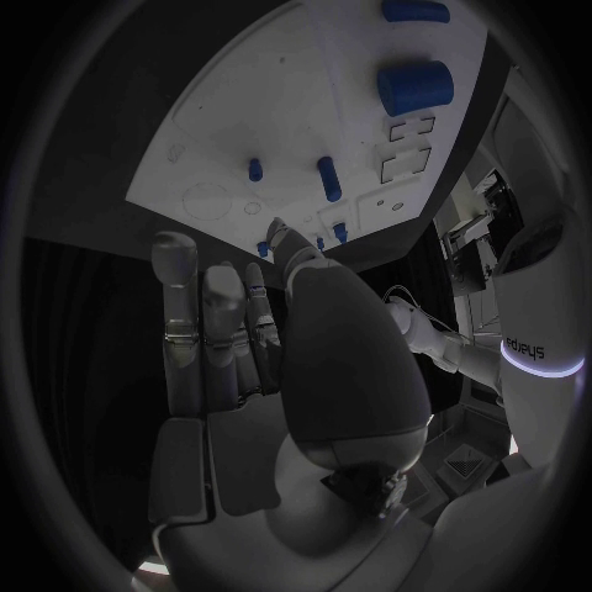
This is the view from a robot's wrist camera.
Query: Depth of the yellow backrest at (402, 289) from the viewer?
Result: no yellow backrest in view
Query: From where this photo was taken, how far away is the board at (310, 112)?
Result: 9.9 cm
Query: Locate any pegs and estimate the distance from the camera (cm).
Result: (327, 176), 14.3 cm
